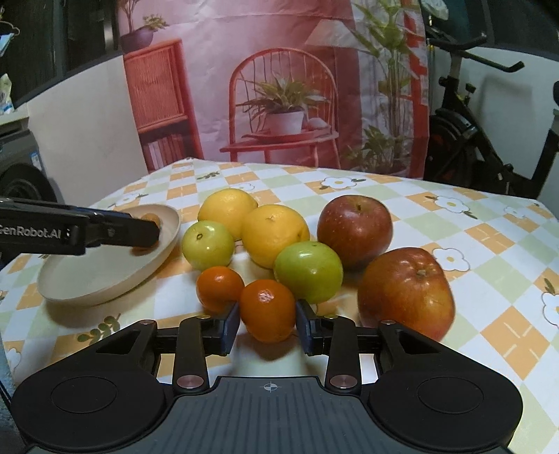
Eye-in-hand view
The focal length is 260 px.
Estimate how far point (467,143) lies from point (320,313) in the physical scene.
Approximately 118.7 centimetres.
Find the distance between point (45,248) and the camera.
Approximately 8.5 centimetres.
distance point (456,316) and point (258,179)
Approximately 37.2 centimetres.
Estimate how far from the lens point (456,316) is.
Approximately 15.3 centimetres.
